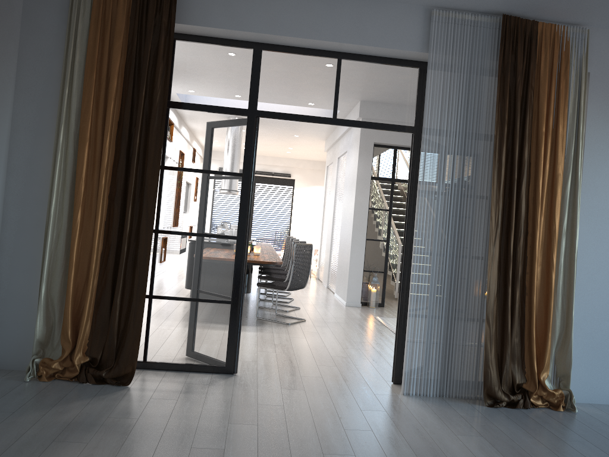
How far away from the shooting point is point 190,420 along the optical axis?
10.6ft

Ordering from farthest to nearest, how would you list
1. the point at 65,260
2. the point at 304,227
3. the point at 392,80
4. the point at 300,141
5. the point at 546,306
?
the point at 304,227
the point at 300,141
the point at 392,80
the point at 546,306
the point at 65,260

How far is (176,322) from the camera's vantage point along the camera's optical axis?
422 cm

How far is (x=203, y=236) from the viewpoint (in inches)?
167

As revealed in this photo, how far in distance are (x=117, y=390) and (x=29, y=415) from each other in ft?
2.11

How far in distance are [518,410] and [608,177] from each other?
2.02 meters

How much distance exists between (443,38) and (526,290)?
209 cm

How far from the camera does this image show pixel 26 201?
3.92 metres

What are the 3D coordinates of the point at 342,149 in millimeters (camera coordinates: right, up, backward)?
(753, 1277, -10355)

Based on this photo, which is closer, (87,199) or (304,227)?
(87,199)

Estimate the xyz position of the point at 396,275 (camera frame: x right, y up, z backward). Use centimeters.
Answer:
(174, -115, -996)

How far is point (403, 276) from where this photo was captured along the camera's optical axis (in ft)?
14.4

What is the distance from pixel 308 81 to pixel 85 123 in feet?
5.78

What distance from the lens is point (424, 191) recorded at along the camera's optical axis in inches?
164

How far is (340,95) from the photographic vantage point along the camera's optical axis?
437 centimetres

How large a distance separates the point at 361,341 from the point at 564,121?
10.3ft

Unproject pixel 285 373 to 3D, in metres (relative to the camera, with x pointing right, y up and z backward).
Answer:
(-0.16, -1.33, -4.40)

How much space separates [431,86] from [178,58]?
80.4 inches

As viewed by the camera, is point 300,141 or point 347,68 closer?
point 347,68

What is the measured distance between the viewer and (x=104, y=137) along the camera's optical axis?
3.86m

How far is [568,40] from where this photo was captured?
4.27 meters

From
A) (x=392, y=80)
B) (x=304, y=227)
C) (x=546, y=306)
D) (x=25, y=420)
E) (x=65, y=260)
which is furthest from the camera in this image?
(x=304, y=227)

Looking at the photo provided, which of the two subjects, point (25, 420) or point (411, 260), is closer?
point (25, 420)
